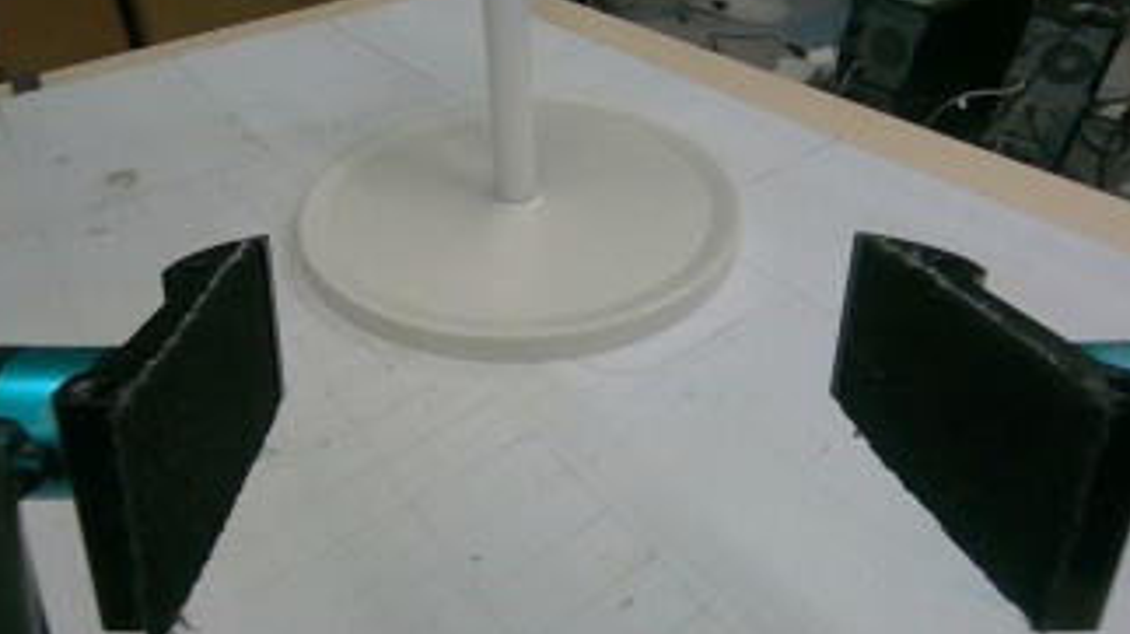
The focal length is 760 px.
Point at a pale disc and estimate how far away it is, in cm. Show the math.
Pixel: (470, 278)
Edge pixels: (299, 232), (736, 232)
Apparent span = 736 − 299 = 437 px
True span ≈ 19.4 cm
Distance from the camera = focal length × true span / apparent span = 760 × 19.4 / 437 = 33.7 cm
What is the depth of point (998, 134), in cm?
176.1
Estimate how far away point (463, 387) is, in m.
0.278
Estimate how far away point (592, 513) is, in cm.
23.1
